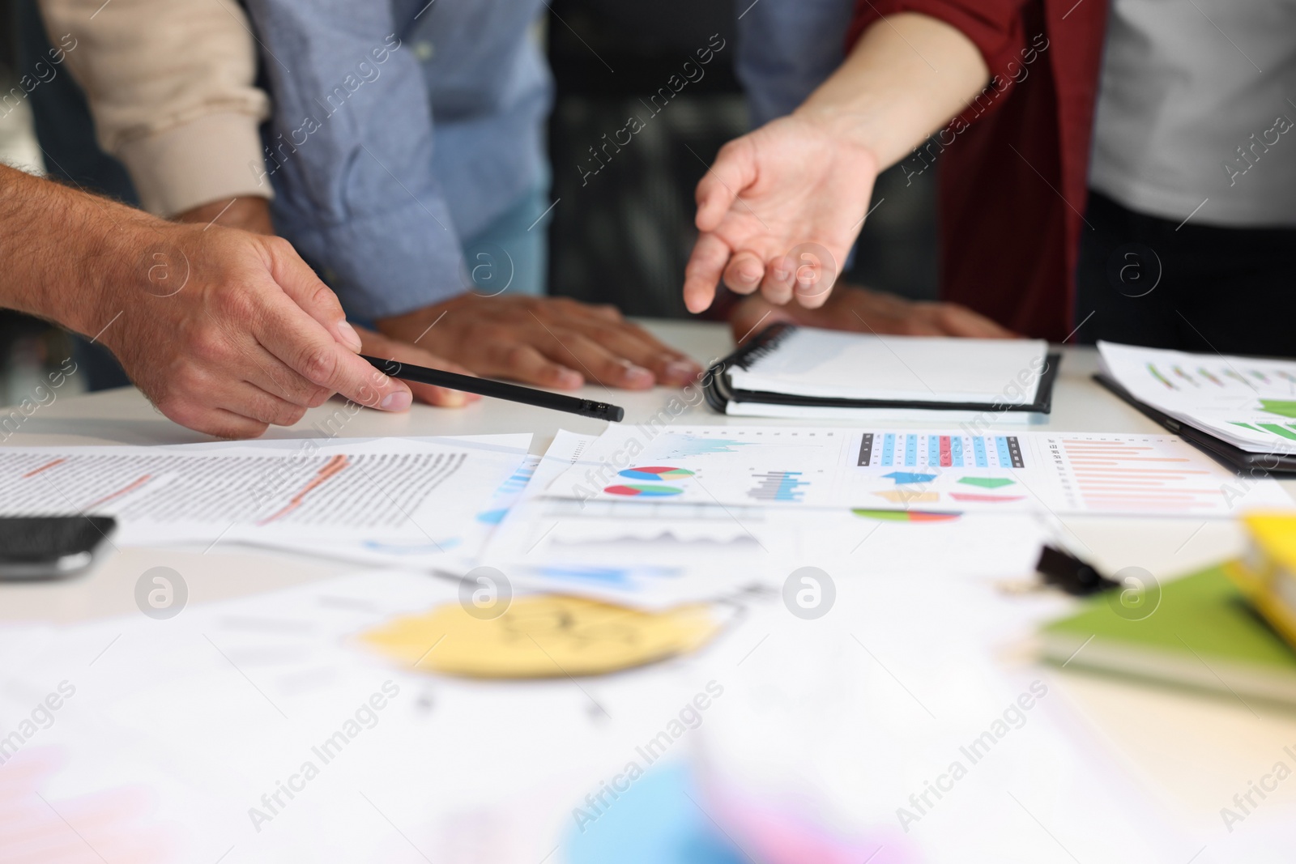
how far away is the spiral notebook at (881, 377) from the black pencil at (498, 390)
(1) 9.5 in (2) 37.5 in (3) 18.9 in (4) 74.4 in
(1) 9.5 in
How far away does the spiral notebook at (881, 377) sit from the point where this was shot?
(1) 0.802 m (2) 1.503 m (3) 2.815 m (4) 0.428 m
(1) 0.802 m
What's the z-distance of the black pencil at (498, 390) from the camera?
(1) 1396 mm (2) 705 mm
(2) 705 mm
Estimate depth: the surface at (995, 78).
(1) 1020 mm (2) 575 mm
(1) 1020 mm
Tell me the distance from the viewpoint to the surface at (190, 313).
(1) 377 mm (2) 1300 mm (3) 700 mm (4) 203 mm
(3) 700 mm
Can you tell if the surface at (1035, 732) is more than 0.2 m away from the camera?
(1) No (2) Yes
(2) Yes
